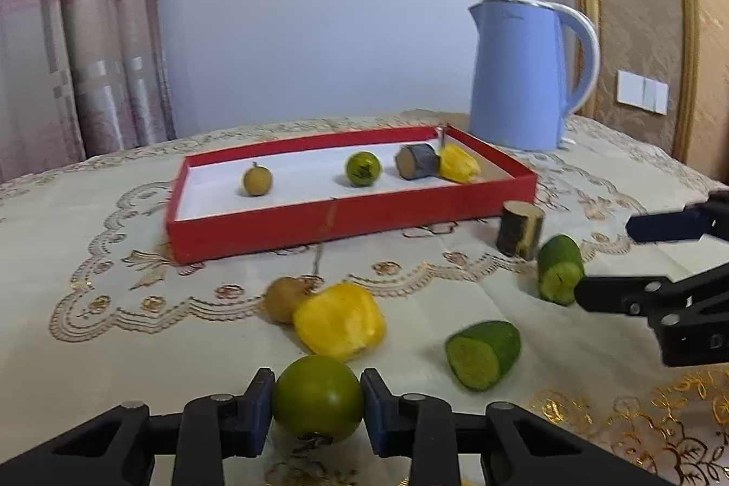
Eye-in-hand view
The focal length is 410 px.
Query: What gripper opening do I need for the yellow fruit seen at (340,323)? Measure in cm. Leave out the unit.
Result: 4.3
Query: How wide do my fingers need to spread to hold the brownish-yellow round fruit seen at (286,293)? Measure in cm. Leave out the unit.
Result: 2.0
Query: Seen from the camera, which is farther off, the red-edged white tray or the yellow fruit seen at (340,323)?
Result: red-edged white tray
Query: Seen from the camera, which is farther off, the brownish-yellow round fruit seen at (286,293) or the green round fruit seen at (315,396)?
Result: brownish-yellow round fruit
